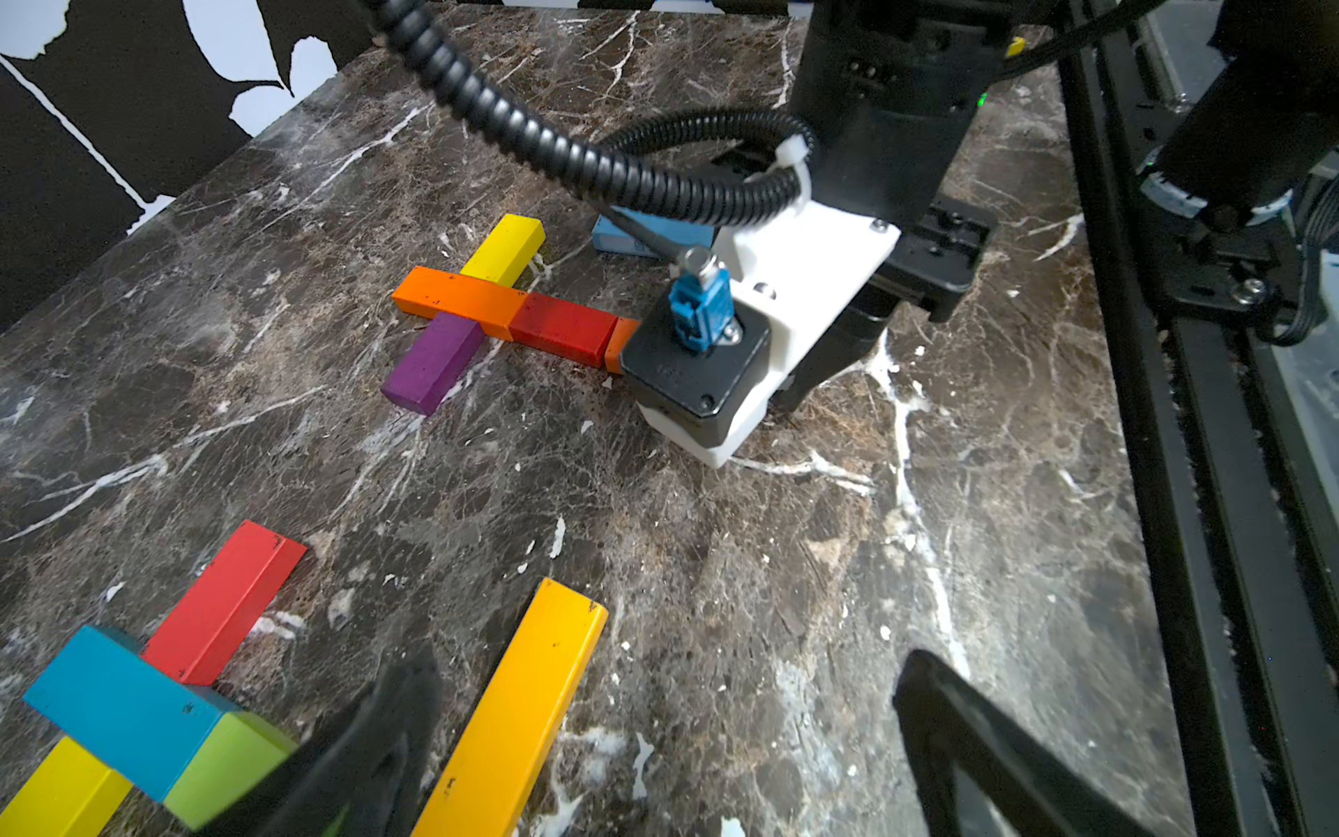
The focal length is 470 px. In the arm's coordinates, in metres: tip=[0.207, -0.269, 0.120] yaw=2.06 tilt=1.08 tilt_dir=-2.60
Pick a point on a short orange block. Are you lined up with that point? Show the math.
Short orange block: at (434, 291)
Where the gripper would land, going straight down: (688, 712)
Offset right in the picture ≈ -0.152 m
Offset up in the picture ≈ 0.216 m
Picture right, in the arm's axes = (cos(yaw), sin(yaw)) = (cos(2.06), sin(2.06)) = (-0.470, 0.883)
Picture up, in the arm's axes = (-sin(yaw), cos(yaw)) = (-0.883, -0.470)
Move = offset right × picture right + offset up × picture up = -0.152 × (-0.470, 0.883) + 0.216 × (-0.883, -0.470) = (-0.119, -0.236) m
Goal = tip + move = (0.207, -0.269) + (-0.119, -0.236) = (0.088, -0.505) m
Distance to move = √((-0.119)² + (-0.236)²) = 0.264 m
Lined up (within 0.02 m)? 0.264 ≥ 0.02, so no
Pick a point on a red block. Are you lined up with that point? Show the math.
Red block: at (211, 620)
Where the gripper would land, going straight down: (688, 712)
Offset right in the picture ≈ -0.205 m
Offset up in the picture ≈ 0.032 m
Picture right, in the arm's axes = (cos(yaw), sin(yaw)) = (cos(2.06), sin(2.06)) = (-0.470, 0.883)
Picture up, in the arm's axes = (-sin(yaw), cos(yaw)) = (-0.883, -0.470)
Move = offset right × picture right + offset up × picture up = -0.205 × (-0.470, 0.883) + 0.032 × (-0.883, -0.470) = (0.068, -0.196) m
Goal = tip + move = (0.207, -0.269) + (0.068, -0.196) = (0.275, -0.465) m
Distance to move = √(0.068² + (-0.196)²) = 0.207 m
Lined up (within 0.02 m)? 0.207 ≥ 0.02, so no
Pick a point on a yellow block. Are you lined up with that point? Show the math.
Yellow block: at (490, 774)
Where the gripper would land, going straight down: (688, 712)
Offset right in the picture ≈ -0.070 m
Offset up in the picture ≈ -0.018 m
Picture right, in the arm's axes = (cos(yaw), sin(yaw)) = (cos(2.06), sin(2.06)) = (-0.470, 0.883)
Picture up, in the arm's axes = (-sin(yaw), cos(yaw)) = (-0.883, -0.470)
Move = offset right × picture right + offset up × picture up = -0.070 × (-0.470, 0.883) + (-0.018) × (-0.883, -0.470) = (0.049, -0.053) m
Goal = tip + move = (0.207, -0.269) + (0.049, -0.053) = (0.256, -0.322) m
Distance to move = √(0.049² + (-0.053)²) = 0.072 m
Lined up (within 0.02 m)? 0.072 ≥ 0.02, so no
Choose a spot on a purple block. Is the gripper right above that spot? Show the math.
Purple block: at (434, 364)
Where the gripper would land, going straight down: (688, 712)
Offset right in the picture ≈ -0.138 m
Offset up in the picture ≈ 0.160 m
Picture right, in the arm's axes = (cos(yaw), sin(yaw)) = (cos(2.06), sin(2.06)) = (-0.470, 0.883)
Picture up, in the arm's axes = (-sin(yaw), cos(yaw)) = (-0.883, -0.470)
Move = offset right × picture right + offset up × picture up = -0.138 × (-0.470, 0.883) + 0.160 × (-0.883, -0.470) = (-0.076, -0.197) m
Goal = tip + move = (0.207, -0.269) + (-0.076, -0.197) = (0.131, -0.466) m
Distance to move = √((-0.076)² + (-0.197)²) = 0.211 m
Lined up (within 0.02 m)? 0.211 ≥ 0.02, so no
